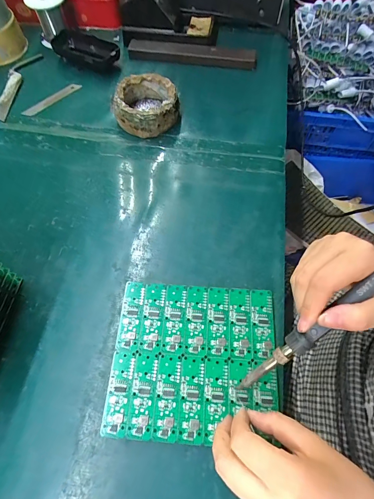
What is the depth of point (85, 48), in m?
0.46
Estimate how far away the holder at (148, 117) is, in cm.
40.8
